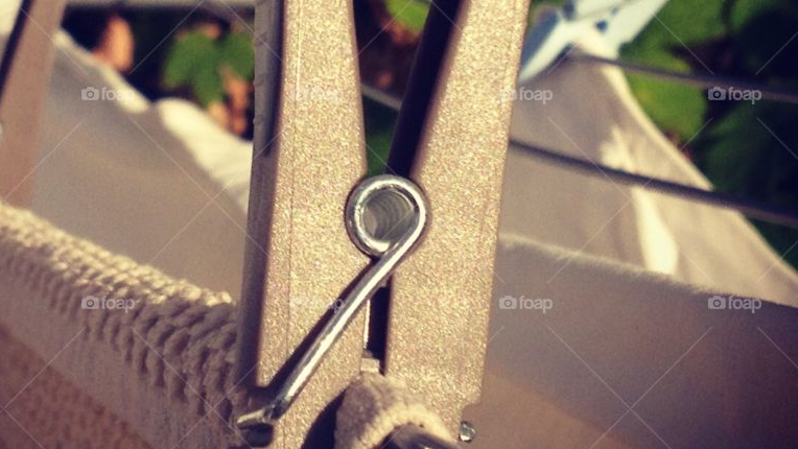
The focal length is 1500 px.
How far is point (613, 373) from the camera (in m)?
0.180
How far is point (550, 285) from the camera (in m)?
0.189
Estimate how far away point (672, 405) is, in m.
0.176
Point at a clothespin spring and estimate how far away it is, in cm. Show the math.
Position in the image: (380, 240)
Edges: (253, 447), (412, 182)
Size in the image = √((412 - 253)² + (447 - 182)²) = 309 px
Actual size ≈ 3.2 cm
Distance = focal length · actual size / size in the image = 1500 · 3.2 / 309 = 15.5 cm
